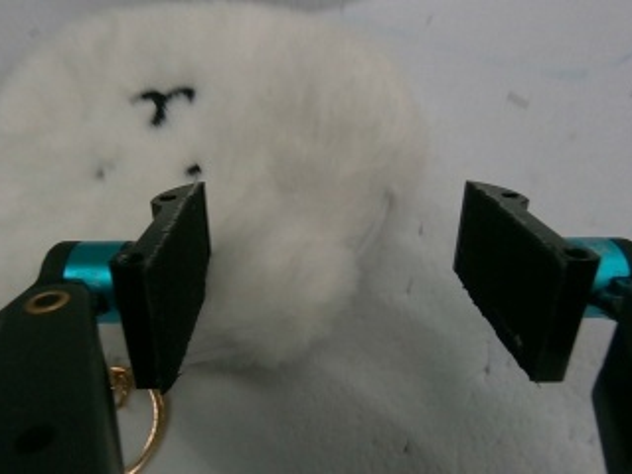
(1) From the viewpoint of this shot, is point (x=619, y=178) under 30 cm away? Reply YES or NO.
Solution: YES
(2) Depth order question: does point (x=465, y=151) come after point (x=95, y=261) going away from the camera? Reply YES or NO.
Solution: YES
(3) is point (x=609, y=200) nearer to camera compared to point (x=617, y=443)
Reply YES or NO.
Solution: NO
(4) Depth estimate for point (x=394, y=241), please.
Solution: 12.6 cm
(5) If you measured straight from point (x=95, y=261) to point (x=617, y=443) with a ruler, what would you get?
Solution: 9.0 cm
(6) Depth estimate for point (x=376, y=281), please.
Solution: 12.0 cm
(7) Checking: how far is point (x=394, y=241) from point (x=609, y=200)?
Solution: 6.2 cm
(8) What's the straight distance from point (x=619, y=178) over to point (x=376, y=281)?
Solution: 7.7 cm
